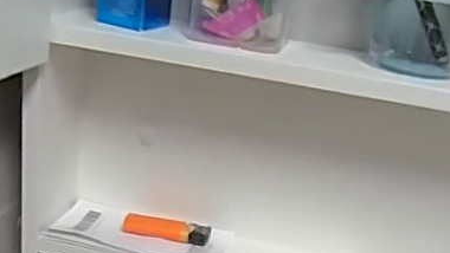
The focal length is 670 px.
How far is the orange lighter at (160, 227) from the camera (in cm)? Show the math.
Endpoints: (122, 221), (210, 237)
True size ≈ 8.4 cm
Size in pixels = sqrt((210 - 122)^2 + (237 - 221)^2) = 89 px
Distance = focal length * true size / size in pixels = 670 * 8.4 / 89 = 63.2 cm
